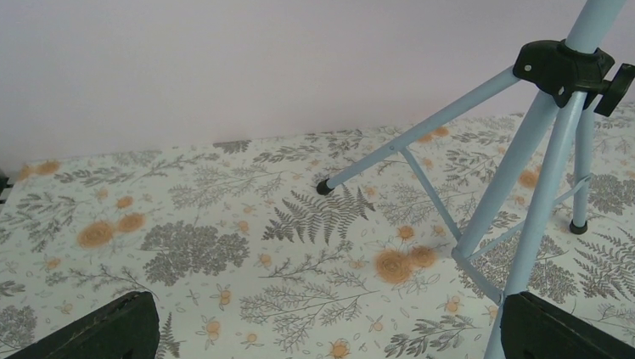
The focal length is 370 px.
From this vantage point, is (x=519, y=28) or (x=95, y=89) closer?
(x=95, y=89)

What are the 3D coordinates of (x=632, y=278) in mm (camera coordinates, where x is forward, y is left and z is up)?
(439, -387, -122)

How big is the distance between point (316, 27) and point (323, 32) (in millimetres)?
12

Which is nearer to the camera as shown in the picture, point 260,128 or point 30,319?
point 30,319

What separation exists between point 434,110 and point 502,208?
207 millimetres

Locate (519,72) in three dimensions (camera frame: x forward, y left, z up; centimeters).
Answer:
(26.3, -14.7, 7.8)

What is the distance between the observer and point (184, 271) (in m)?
0.423

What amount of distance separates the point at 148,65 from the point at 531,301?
503 millimetres

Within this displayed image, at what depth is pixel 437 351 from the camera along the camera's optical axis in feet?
1.218

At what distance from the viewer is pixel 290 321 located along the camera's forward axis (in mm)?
388

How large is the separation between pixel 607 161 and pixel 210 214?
0.631m

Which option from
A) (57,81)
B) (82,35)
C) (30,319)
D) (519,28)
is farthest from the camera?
(519,28)

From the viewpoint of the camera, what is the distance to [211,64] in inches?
19.30

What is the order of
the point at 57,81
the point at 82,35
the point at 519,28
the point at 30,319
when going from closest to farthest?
the point at 30,319 < the point at 82,35 < the point at 57,81 < the point at 519,28

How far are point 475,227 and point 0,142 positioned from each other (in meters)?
0.617

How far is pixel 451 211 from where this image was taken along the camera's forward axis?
0.503 metres

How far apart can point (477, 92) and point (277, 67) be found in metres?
0.297

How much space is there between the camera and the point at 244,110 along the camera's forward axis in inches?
21.70

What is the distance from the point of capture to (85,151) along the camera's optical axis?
0.543 meters

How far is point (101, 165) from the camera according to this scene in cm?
53.4

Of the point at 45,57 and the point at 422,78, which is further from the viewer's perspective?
the point at 422,78

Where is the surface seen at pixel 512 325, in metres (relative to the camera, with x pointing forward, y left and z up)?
(0.088, -0.048, -0.036)

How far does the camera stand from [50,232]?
0.451m
